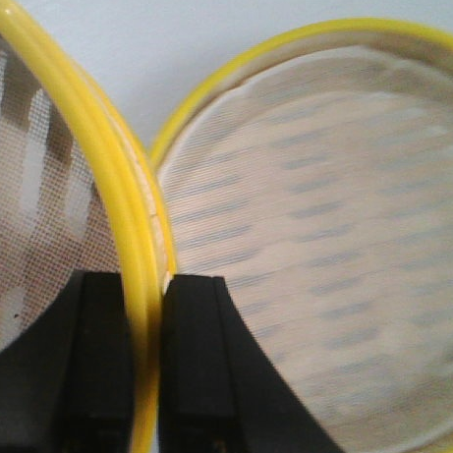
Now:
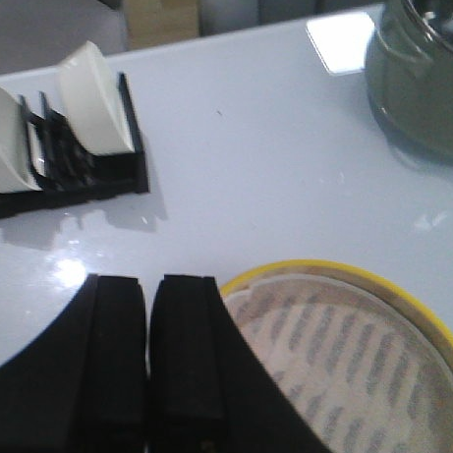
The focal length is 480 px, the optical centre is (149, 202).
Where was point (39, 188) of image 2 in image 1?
out of view
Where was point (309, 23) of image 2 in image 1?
out of view
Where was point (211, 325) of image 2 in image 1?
on the gripper
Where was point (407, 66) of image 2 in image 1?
out of view
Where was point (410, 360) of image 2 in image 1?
out of view
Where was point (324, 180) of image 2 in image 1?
out of view
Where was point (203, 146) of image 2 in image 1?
out of view
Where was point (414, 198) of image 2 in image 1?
out of view
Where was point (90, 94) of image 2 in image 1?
out of view
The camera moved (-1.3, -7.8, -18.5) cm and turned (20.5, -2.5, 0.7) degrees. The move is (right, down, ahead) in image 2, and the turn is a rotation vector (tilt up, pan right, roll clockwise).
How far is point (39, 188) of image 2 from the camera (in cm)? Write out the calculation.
In image 1: out of view, so can't triangulate
Depth ≈ 53.5 cm
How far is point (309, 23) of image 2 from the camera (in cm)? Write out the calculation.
In image 1: out of view, so can't triangulate
Depth ≈ 71.1 cm
